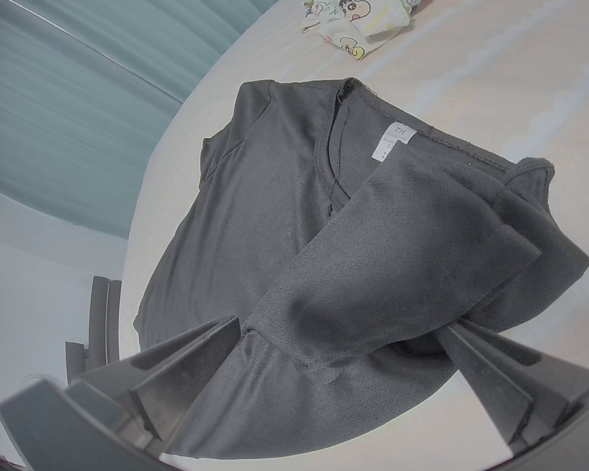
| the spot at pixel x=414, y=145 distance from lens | 113mm |
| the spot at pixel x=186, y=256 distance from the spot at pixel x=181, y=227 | 57mm |
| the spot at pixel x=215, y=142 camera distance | 298mm |
